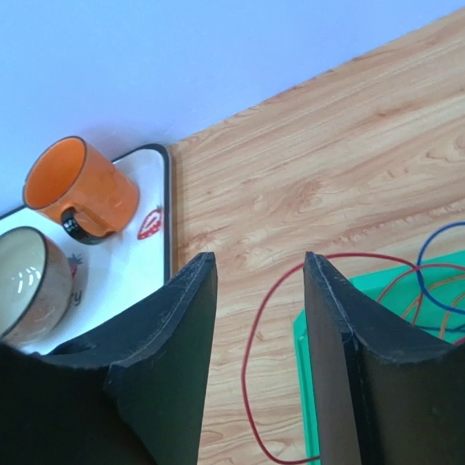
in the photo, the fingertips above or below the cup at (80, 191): below
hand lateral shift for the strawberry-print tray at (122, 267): left: 0.14 m
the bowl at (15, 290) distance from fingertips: 0.43 m
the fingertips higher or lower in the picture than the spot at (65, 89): lower
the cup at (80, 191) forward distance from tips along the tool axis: 0.21 m
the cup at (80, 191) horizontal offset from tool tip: left: 0.17 m
